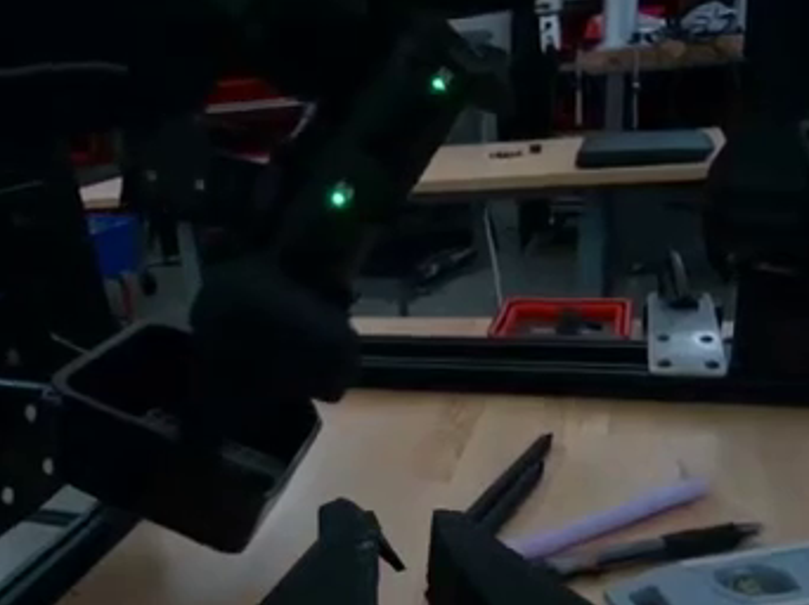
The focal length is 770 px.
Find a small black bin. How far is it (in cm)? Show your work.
Position in the image: (204, 492)
Edges: (65, 369), (275, 493)
Apparent size = √((275 - 65)² + (493 - 369)²) = 244 px
Real size ≈ 11.3 cm
Depth = focal length · real size / apparent size = 770 · 11.3 / 244 = 35.7 cm
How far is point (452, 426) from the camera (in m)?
0.541
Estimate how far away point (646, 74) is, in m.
2.257
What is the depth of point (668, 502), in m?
0.414
